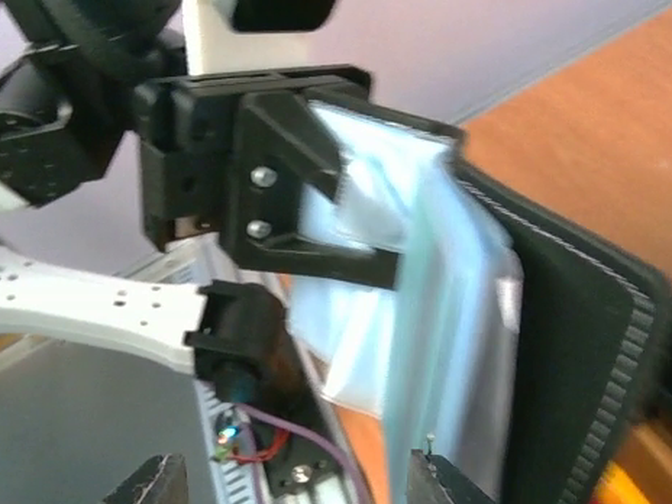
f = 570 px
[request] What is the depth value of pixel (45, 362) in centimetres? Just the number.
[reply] 71.9
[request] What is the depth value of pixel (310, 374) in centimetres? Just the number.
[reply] 55.8
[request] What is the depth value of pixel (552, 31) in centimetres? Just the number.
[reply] 77.8
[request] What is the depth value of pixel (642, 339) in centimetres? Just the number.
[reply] 9.3
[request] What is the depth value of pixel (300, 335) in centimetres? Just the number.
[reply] 22.3
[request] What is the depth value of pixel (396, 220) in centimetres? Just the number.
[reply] 16.7
